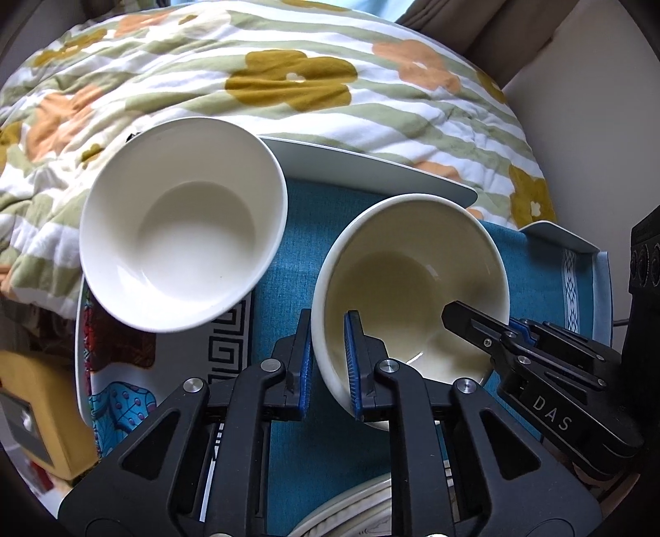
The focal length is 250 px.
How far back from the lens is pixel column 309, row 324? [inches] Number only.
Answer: 4.2
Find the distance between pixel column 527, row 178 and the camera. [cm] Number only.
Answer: 64.2
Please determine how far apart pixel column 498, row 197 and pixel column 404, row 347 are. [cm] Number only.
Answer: 62.5
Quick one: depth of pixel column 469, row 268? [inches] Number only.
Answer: 5.9
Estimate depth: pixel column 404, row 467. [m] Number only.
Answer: 0.041
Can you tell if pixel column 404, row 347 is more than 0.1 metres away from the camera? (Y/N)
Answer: Y
